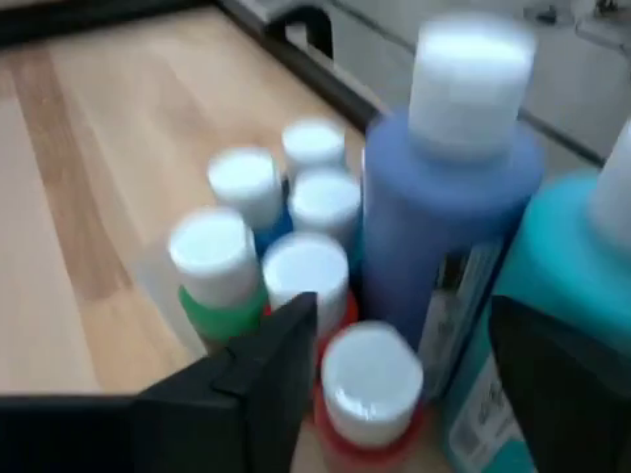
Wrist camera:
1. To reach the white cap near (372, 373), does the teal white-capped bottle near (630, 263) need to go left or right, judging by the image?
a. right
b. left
b.
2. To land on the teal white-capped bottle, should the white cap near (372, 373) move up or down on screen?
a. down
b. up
b.
